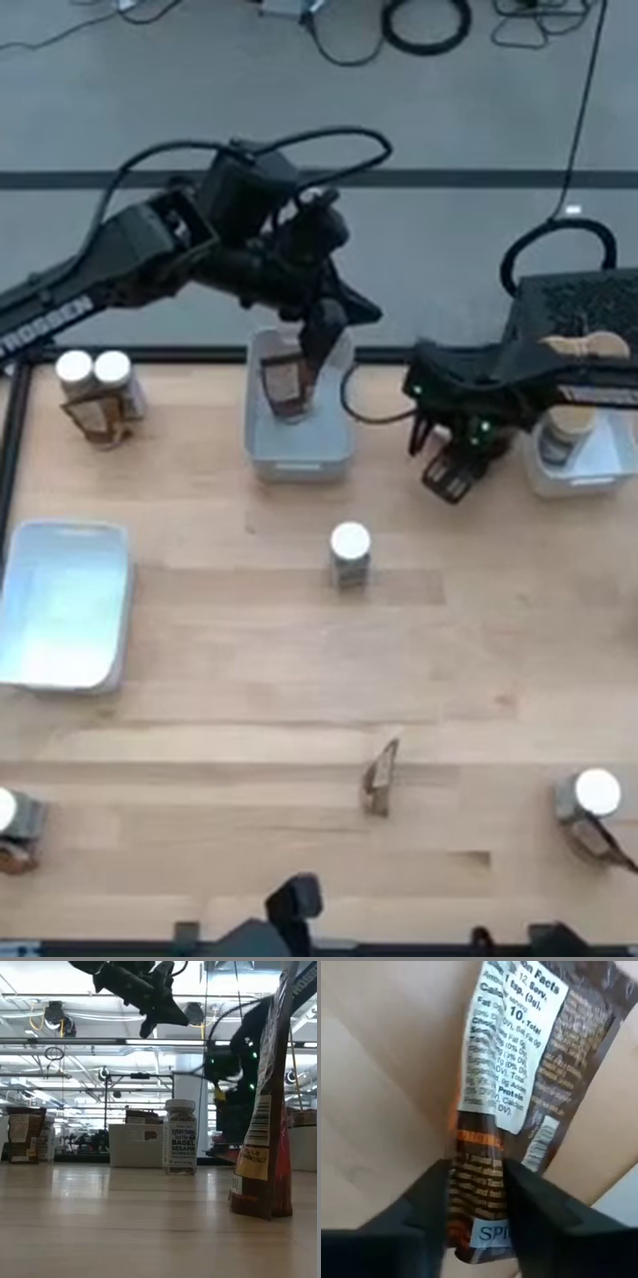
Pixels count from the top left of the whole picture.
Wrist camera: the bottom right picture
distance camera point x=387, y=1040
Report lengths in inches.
4.7 inches
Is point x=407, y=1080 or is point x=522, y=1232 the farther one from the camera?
Point x=407, y=1080
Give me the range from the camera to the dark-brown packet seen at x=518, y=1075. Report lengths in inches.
4.8 inches
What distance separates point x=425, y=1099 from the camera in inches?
5.1 inches
